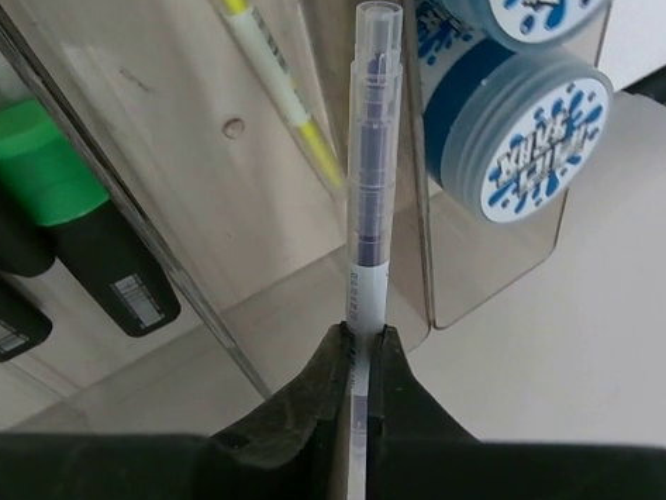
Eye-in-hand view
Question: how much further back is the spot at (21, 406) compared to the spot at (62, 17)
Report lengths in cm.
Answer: The depth gap between the spot at (62, 17) and the farther spot at (21, 406) is 8.7 centimeters.

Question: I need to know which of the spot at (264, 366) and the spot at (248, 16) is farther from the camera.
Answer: From the camera's viewpoint, the farther of the spot at (264, 366) and the spot at (248, 16) is the spot at (264, 366).

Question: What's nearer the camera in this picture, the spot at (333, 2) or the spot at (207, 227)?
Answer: Comparing how far the spot at (333, 2) and the spot at (207, 227) are from the camera, the nearer is the spot at (333, 2).

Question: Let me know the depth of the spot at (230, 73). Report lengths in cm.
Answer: The scene depth at the spot at (230, 73) is 18.8 centimeters.

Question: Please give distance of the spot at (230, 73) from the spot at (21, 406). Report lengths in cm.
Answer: Between the spot at (230, 73) and the spot at (21, 406), the distance is 16.5 centimeters.

